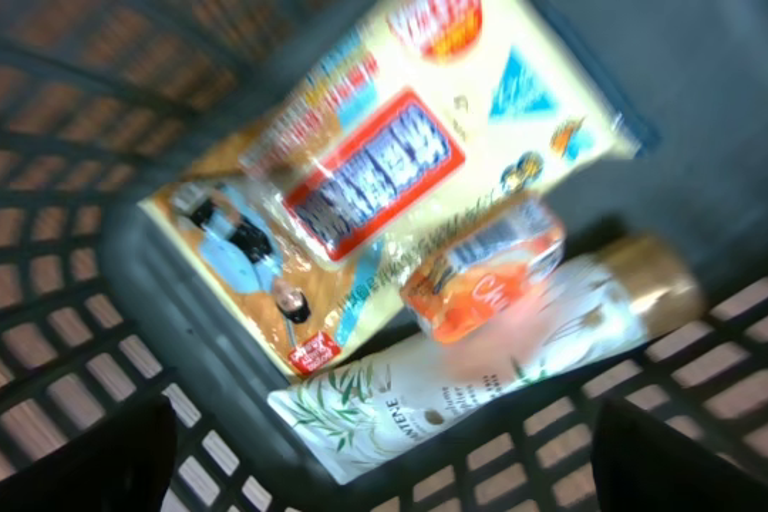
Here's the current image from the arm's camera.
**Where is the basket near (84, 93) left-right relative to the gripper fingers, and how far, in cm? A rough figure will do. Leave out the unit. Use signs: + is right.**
-11

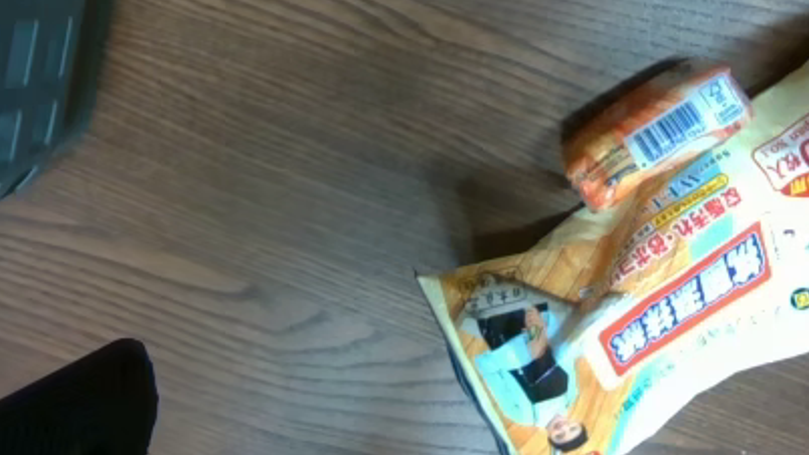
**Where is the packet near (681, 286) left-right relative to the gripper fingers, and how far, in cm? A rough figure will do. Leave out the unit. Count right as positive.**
8

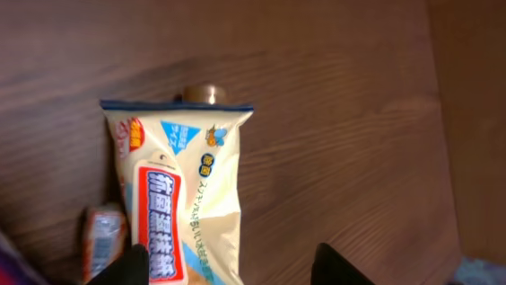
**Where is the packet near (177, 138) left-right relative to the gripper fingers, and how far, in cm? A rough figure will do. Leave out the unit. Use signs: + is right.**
-4

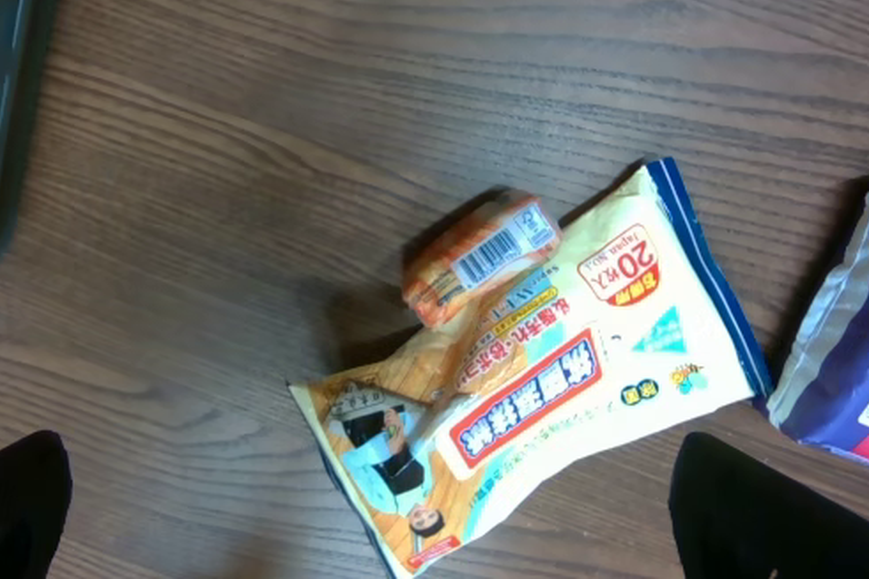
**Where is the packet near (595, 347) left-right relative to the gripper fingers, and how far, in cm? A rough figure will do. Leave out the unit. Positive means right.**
12

